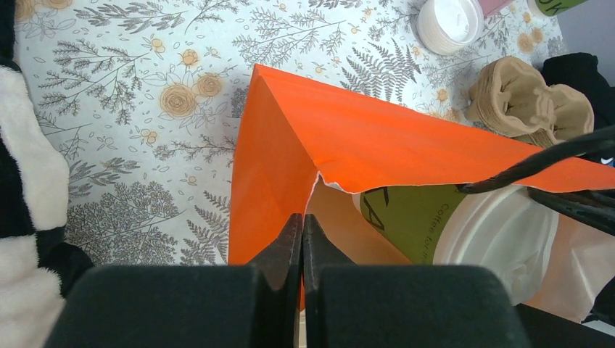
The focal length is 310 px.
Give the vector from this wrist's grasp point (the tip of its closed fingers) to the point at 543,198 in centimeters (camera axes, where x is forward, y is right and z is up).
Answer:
(0.9, 12.2, 0.8)

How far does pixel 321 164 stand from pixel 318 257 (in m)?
0.053

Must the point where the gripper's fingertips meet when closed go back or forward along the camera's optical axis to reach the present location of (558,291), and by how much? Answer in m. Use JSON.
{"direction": "forward", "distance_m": 0.049}

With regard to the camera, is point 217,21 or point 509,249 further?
point 217,21

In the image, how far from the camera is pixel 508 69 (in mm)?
458

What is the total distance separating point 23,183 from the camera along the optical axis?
0.246 m

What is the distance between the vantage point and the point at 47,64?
12.68 inches

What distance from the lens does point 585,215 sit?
0.460 ft

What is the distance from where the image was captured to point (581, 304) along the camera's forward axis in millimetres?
189

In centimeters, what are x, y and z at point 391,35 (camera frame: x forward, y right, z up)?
(47.3, 12.5, 21.6)

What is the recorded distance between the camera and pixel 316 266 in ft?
0.270

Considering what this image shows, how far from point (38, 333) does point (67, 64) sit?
10.36 inches

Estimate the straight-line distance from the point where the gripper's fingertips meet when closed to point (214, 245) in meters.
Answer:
0.242

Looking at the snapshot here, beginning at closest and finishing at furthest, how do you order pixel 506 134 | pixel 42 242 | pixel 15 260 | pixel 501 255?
1. pixel 501 255
2. pixel 15 260
3. pixel 42 242
4. pixel 506 134

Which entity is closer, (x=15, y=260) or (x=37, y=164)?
(x=15, y=260)

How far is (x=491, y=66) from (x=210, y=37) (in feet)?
1.293

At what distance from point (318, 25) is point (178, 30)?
0.184 m

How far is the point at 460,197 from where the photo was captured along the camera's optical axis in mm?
167

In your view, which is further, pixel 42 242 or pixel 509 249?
pixel 42 242

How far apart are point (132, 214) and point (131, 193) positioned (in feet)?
0.072

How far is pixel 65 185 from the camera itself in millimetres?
283

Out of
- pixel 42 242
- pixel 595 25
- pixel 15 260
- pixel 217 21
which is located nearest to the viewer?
pixel 15 260

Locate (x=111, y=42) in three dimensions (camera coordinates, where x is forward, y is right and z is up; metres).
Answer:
(0.344, -0.221, 0.151)

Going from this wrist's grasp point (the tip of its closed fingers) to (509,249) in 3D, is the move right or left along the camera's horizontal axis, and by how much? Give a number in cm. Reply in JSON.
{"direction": "right", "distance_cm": 11.4}

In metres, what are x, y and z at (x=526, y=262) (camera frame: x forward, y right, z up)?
(0.183, 0.129, -0.051)

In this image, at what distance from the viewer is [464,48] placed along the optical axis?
0.520 metres
